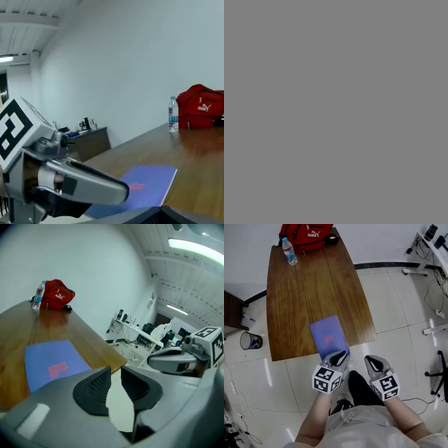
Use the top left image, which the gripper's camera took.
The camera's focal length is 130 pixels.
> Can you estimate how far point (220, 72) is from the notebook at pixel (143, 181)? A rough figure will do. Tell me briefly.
Around 38 inches.
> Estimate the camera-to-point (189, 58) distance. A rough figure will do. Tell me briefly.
Depth: 36 inches.
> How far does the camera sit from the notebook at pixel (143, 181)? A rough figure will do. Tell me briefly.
About 11 inches.
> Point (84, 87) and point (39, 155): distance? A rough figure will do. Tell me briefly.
76 inches or so.
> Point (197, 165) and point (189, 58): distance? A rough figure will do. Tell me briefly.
Close to 37 inches.
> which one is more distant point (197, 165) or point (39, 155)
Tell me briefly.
My answer is point (197, 165).
